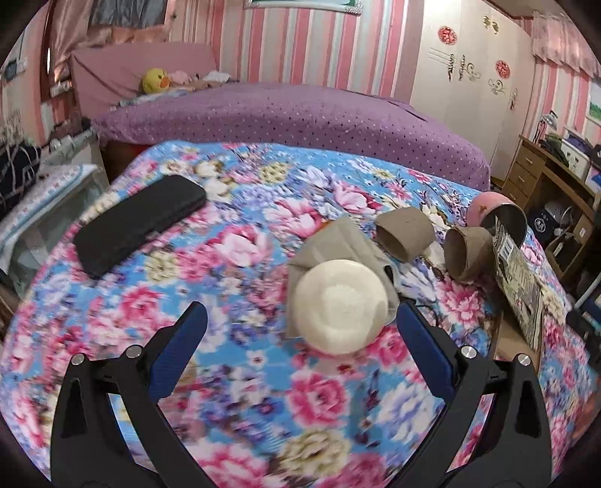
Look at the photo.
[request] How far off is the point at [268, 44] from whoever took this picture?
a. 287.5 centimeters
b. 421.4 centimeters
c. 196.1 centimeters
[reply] c
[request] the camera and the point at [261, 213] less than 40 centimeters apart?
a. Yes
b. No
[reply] a
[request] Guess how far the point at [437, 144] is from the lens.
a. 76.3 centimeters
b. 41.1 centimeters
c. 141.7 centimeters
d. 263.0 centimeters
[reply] a
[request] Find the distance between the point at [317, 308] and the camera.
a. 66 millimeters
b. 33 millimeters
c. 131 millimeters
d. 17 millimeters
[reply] c
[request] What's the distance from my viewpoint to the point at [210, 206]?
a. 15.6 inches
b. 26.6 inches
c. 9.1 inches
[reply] c
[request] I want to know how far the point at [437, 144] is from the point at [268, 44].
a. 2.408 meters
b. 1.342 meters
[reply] a
